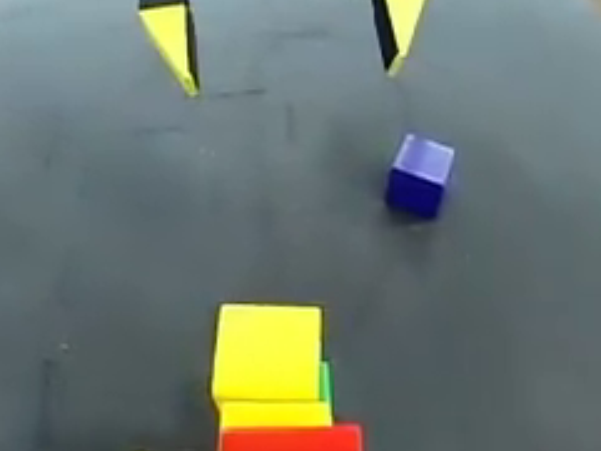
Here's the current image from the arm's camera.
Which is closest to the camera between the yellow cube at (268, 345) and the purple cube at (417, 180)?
The yellow cube, by the look of it.
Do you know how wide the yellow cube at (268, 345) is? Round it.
Just about 3 cm.
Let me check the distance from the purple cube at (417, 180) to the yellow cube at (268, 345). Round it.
I get 16 cm.
